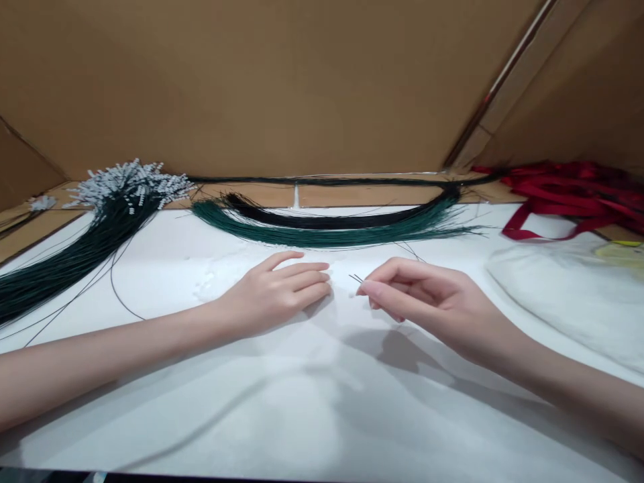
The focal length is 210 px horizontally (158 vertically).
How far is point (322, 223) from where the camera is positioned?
364mm

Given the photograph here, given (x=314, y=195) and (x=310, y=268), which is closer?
(x=310, y=268)

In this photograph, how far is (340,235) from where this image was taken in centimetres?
33.8

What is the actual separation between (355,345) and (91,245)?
39.6 cm

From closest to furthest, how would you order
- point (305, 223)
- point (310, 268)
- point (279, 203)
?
1. point (310, 268)
2. point (305, 223)
3. point (279, 203)

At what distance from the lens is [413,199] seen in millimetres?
436

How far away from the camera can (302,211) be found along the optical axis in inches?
15.32

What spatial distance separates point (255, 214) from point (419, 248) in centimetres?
27.2

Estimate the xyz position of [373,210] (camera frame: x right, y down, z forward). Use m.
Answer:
(0.091, -0.074, 0.405)

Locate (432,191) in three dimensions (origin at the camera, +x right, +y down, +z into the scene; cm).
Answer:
(21.5, -13.1, 46.5)

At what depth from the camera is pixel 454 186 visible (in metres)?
0.466

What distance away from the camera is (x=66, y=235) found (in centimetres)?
29.1

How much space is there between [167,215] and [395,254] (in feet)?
1.343

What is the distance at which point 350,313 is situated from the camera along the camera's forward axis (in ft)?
0.774

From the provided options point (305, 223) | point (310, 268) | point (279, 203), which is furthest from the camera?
point (279, 203)

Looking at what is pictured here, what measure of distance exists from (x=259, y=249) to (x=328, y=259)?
0.104 m

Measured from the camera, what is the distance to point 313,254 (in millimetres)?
302

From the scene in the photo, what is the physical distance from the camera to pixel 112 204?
0.331 meters

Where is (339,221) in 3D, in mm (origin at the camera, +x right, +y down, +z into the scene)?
(27, -45, 371)

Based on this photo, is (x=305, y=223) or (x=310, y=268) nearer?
(x=310, y=268)

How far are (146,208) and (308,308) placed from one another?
1.281ft

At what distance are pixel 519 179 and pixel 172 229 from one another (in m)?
0.680
